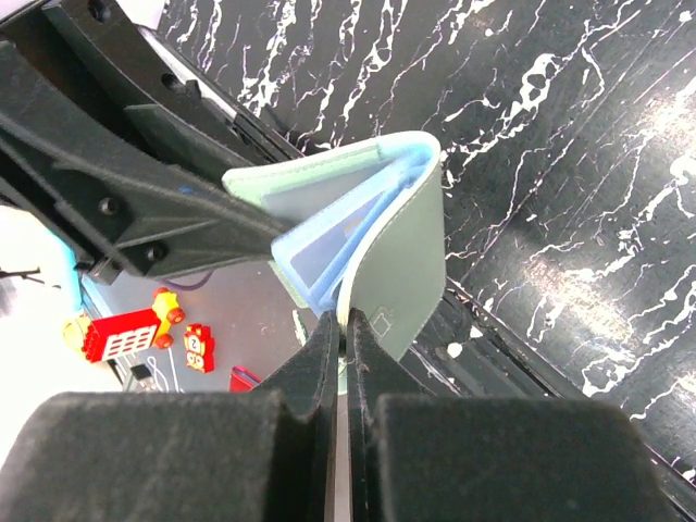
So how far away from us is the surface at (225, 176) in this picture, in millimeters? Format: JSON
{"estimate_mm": 160}
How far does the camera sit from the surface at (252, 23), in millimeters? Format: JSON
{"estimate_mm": 527}
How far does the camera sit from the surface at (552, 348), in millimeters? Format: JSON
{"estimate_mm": 362}
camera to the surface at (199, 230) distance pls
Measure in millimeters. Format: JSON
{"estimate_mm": 178}
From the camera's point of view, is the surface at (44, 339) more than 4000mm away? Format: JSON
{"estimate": false}
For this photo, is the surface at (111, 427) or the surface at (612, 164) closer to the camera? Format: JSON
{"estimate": "surface at (111, 427)"}
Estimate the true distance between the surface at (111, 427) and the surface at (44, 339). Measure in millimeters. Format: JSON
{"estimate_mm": 2798}
